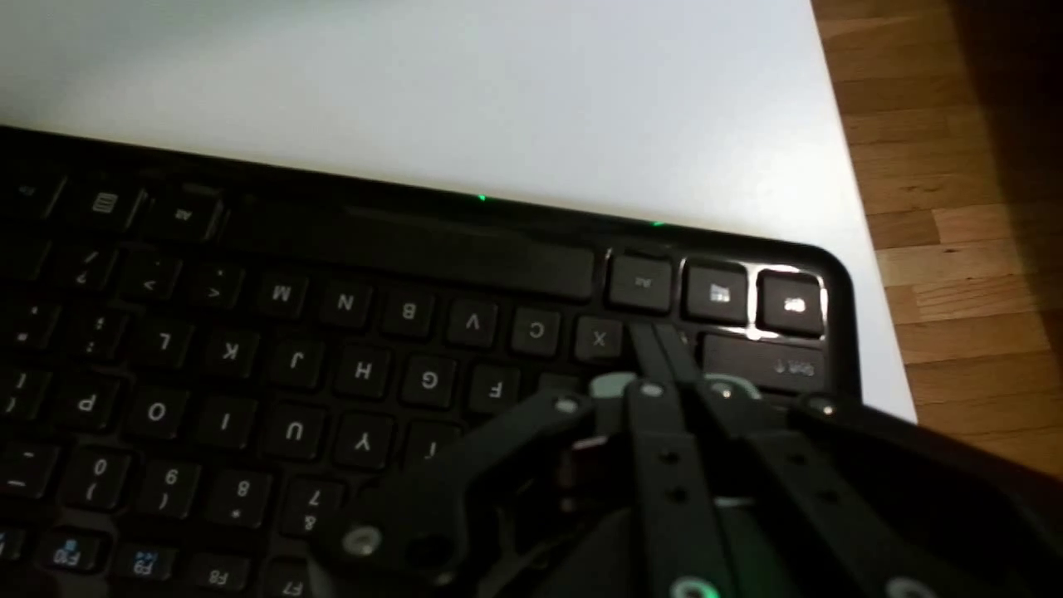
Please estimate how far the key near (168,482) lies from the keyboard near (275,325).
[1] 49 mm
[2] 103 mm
[1]
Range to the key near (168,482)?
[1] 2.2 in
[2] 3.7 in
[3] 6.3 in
[3]
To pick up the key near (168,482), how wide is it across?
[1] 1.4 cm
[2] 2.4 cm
[1]
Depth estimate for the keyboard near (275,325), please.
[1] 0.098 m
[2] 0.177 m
[2]
